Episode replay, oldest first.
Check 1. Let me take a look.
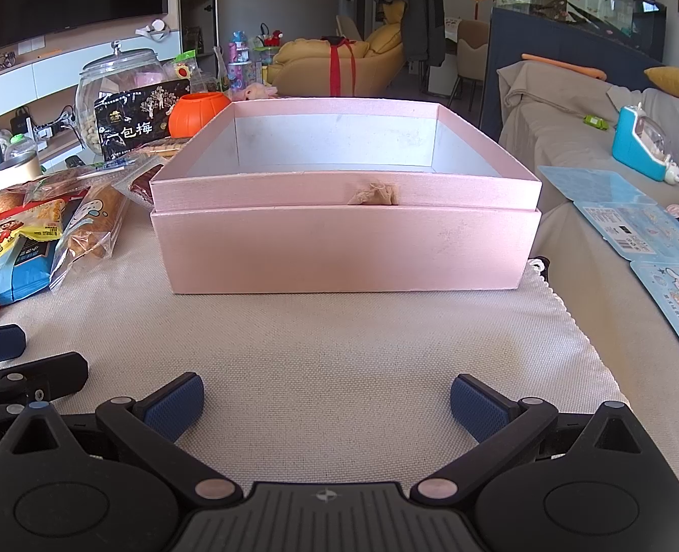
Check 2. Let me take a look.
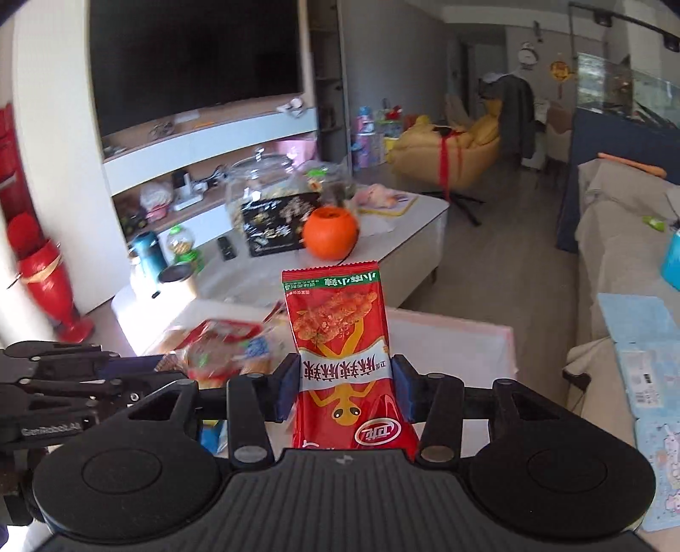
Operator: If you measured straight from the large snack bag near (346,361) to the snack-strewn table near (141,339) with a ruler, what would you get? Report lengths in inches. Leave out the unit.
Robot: 29.3
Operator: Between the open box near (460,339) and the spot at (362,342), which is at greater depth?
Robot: open box near (460,339)
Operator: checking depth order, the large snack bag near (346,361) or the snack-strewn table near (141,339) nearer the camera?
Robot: large snack bag
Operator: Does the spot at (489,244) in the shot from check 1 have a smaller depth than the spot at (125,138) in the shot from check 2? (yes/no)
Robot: Yes.
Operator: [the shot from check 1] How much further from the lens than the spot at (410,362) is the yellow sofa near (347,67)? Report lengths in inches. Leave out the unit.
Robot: 60.2
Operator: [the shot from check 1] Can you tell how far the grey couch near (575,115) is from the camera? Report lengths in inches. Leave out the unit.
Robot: 50.7
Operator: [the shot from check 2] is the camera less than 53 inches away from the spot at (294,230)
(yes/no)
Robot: Yes.
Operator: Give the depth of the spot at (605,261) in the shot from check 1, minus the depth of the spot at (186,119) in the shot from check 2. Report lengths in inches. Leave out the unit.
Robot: -48.4
